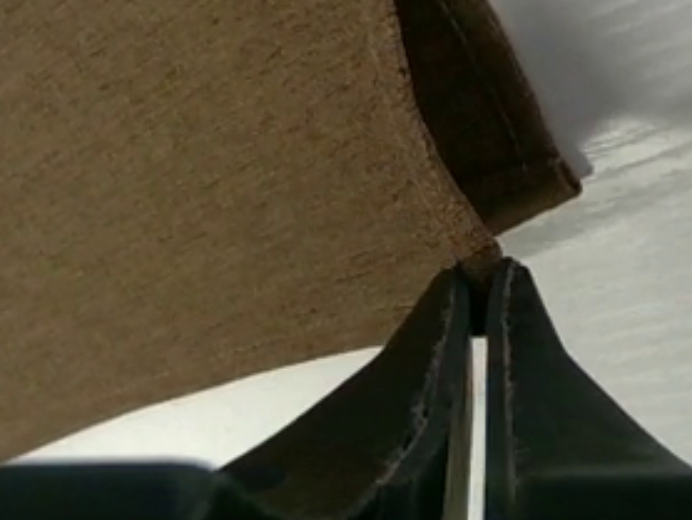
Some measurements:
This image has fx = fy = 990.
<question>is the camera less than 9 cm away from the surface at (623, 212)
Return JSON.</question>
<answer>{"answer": false}</answer>
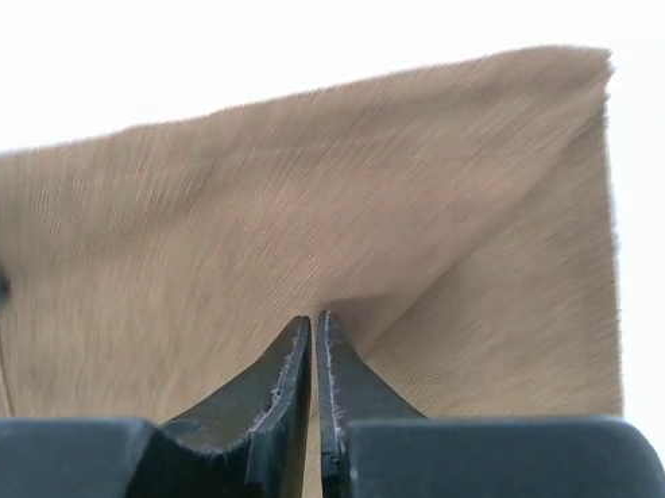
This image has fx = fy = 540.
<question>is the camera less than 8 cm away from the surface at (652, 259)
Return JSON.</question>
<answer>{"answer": false}</answer>
